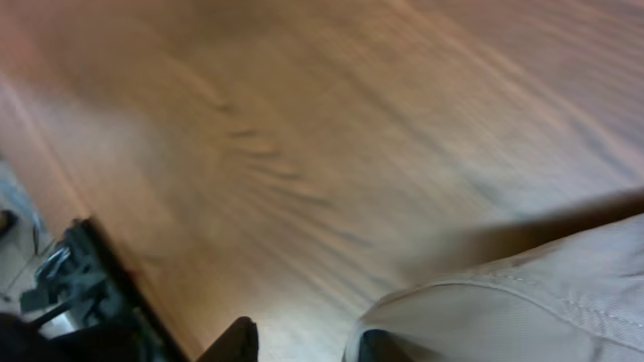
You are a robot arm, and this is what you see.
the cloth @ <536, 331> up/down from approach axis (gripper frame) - 10.4cm down
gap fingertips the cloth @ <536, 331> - 21.4cm
